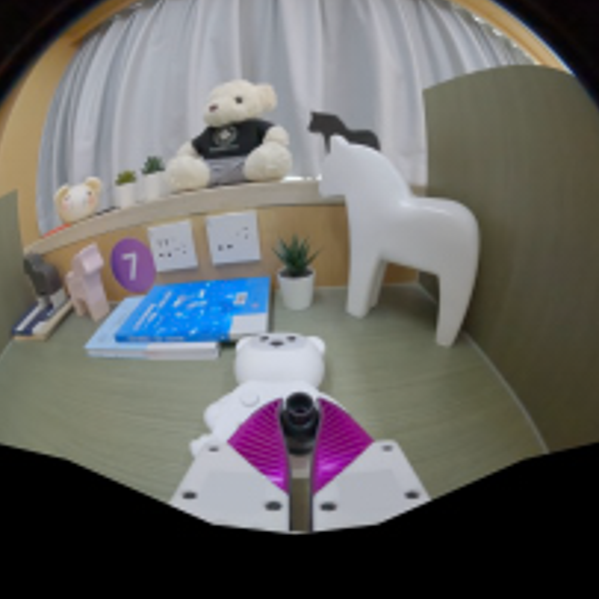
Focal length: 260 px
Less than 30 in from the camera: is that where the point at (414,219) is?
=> yes
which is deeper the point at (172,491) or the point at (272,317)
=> point at (272,317)
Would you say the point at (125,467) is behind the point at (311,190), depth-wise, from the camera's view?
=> no
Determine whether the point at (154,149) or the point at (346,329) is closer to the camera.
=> point at (346,329)
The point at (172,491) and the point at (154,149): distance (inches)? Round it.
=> 41
